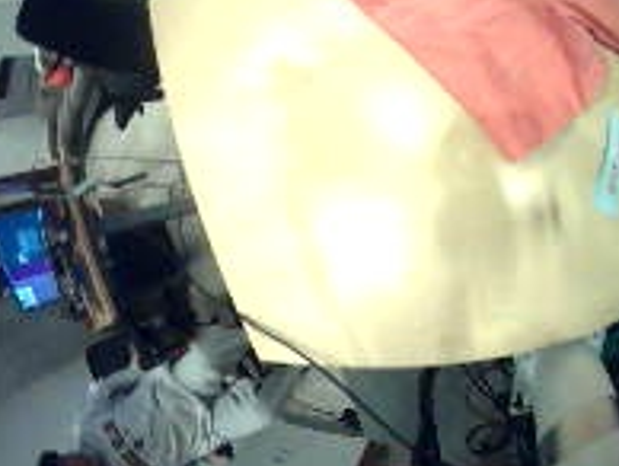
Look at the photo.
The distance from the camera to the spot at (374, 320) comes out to 0.249 meters.
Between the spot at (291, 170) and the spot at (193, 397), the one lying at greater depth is the spot at (193, 397).
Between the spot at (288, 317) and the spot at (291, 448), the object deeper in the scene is the spot at (291, 448).
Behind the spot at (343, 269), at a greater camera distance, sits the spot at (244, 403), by 0.473 meters.
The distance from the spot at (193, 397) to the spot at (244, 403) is 0.201 meters.
